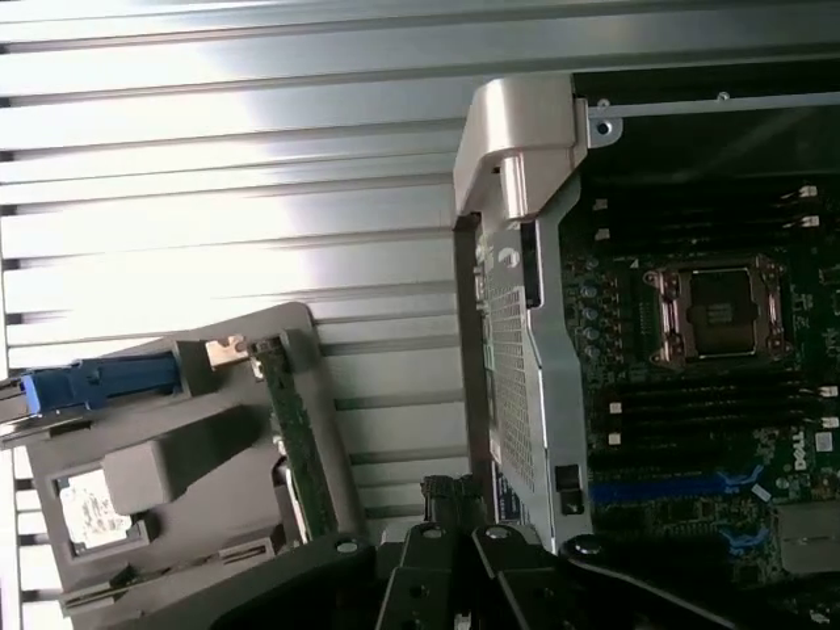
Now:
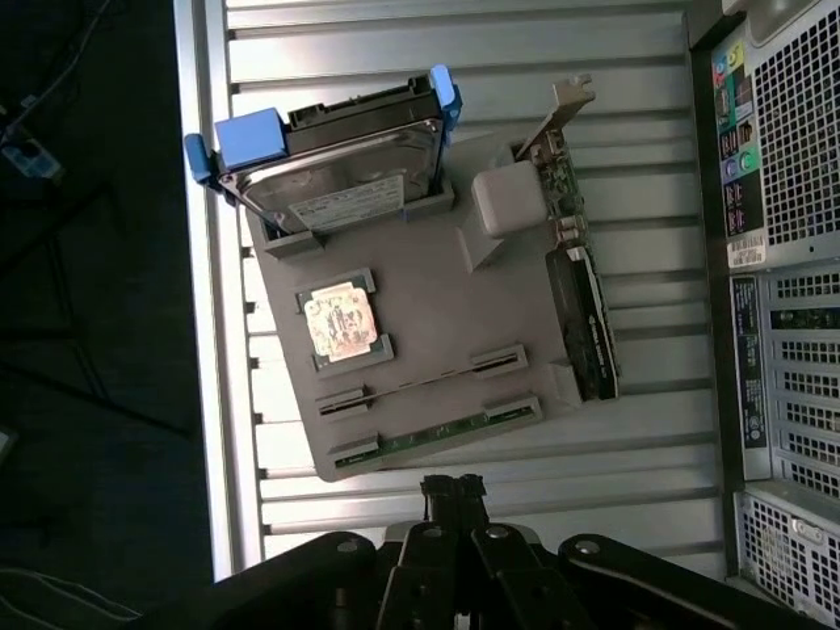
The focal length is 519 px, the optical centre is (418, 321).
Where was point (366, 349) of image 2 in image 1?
[122, 536]
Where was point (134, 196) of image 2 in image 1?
hidden
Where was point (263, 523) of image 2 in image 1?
out of view
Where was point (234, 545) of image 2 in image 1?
out of view
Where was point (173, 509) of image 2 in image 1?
hidden
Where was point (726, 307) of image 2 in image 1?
[489, 492]
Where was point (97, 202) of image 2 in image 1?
hidden
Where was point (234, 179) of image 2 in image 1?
out of view
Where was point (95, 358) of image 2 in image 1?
hidden
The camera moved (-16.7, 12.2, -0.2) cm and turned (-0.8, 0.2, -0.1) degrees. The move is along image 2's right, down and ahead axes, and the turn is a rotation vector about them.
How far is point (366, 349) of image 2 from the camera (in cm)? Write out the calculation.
Same point in image 1: (122, 536)
Lens distortion: small
Without the rotation = (122, 536) rotated by (0.8, -0.2, 0.1) degrees = (121, 527)
Disparity in x = 121 - 366 = -245 px
Pixels from centre = 121 - 418 = -297 px
Depth = (focal length × move right - pixels from centre × move ahead) / disparity = (519 × (-16.7) - (-297) × (-0.2)) / (-245) = (-8667.3 - 59.4) / (-245) = -8726.7 / (-245) = 35.6 cm
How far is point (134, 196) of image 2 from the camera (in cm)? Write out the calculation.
Same point in image 1: hidden, so can't triangulate
Estimated depth ≈ 119.3 cm
